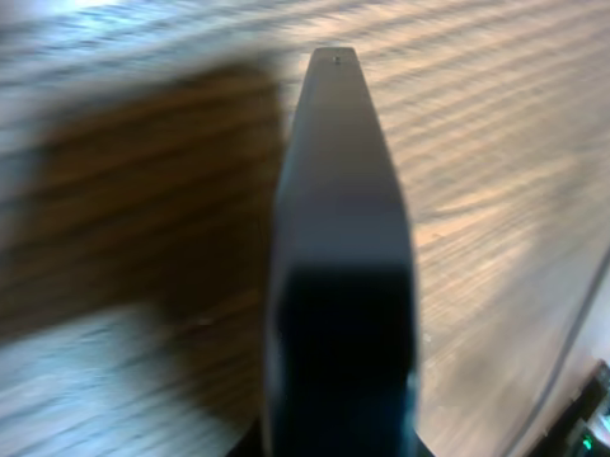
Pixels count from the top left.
distance camera pixel (x=112, y=123)
I need it in centimeters. Just the number. 7.9
Please compare pixel (x=89, y=118) and pixel (x=442, y=169) and say which is nearer to the camera. pixel (x=89, y=118)
pixel (x=196, y=193) further than 5 cm from cam
Yes or no? Yes.
Find the distance between pixel (x=217, y=347) and the camera. I need it in centimeters. Just the number. 11.3
distance from camera to pixel (x=563, y=22) in centimeters? Just the number. 16.1
What's the distance from my viewpoint to pixel (x=168, y=364) in centimeters? Just the number. 10.6
In three-dimensional space, how far apart are pixel (x=196, y=193) and pixel (x=217, y=347) in centimeters? Just the number. 4.4
